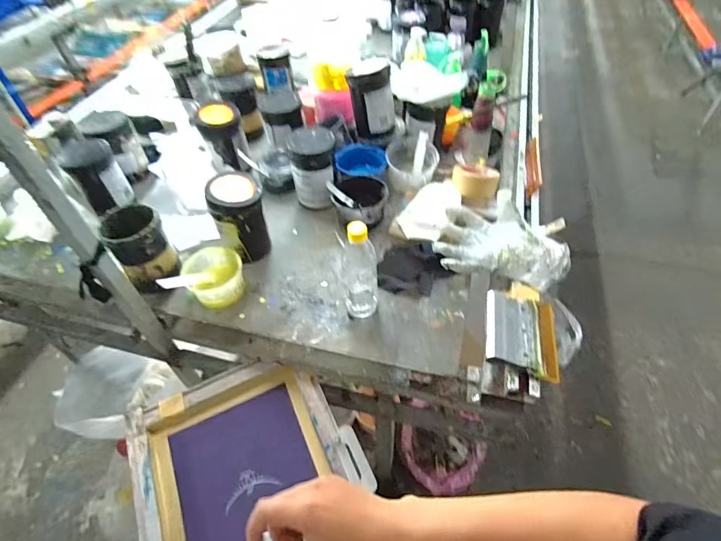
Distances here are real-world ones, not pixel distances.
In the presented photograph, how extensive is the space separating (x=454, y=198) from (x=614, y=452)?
115.5 cm

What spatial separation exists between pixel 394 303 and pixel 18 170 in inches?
24.63

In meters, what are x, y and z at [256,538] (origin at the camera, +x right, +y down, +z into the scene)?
(-0.095, 0.245, 0.375)

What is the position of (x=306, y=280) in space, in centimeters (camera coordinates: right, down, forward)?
(-11.7, 2.1, 88.5)

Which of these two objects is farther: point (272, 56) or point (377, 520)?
point (272, 56)

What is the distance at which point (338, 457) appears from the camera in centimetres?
74.4

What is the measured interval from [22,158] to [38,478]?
59.63 inches

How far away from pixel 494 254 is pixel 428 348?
0.796ft

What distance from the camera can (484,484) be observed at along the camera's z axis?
4.595 feet

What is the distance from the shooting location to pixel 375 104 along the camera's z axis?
1006 millimetres

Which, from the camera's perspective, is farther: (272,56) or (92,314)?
(272,56)

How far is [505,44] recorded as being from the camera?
184.0cm

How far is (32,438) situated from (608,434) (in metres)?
2.174

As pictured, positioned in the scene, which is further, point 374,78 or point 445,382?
point 374,78

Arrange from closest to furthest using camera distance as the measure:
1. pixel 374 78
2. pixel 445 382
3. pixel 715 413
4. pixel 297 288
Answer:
pixel 445 382 < pixel 297 288 < pixel 374 78 < pixel 715 413

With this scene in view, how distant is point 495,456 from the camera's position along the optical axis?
1.433 m

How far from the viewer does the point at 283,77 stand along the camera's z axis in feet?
4.425

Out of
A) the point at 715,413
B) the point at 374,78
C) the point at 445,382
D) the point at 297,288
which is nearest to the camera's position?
the point at 445,382

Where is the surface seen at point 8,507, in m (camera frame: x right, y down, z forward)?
(-1.245, 0.837, 1.449)

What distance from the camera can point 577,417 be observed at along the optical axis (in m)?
1.515

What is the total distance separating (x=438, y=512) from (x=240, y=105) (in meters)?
1.139

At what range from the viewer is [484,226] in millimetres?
877

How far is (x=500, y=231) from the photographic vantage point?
865mm
